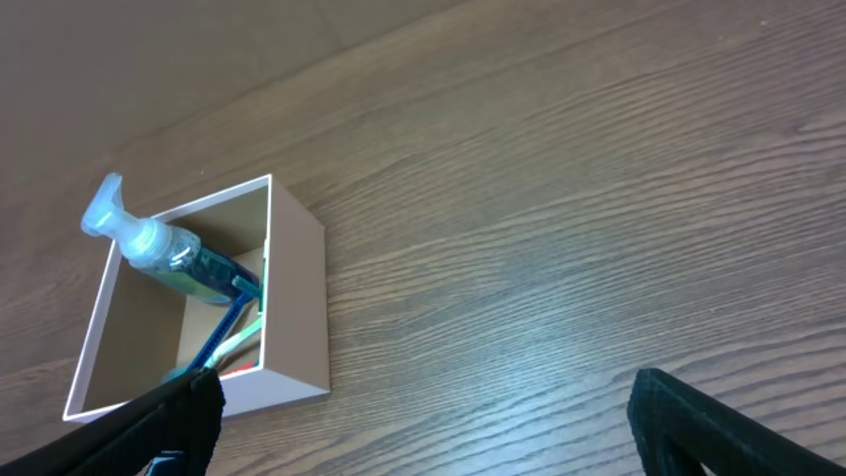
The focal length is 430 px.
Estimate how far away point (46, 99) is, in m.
0.628
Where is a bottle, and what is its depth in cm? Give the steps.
Position in the image: (163, 250)
Edge pixels: (94, 197), (232, 300)
Apparent size = √((232 - 94)² + (300 - 197)²) = 172 px
Physical size ≈ 15.4 cm
Depth = focal length × physical size / apparent size = 430 × 15.4 / 172 = 38.5 cm
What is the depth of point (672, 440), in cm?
7.9
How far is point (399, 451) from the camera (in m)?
0.350
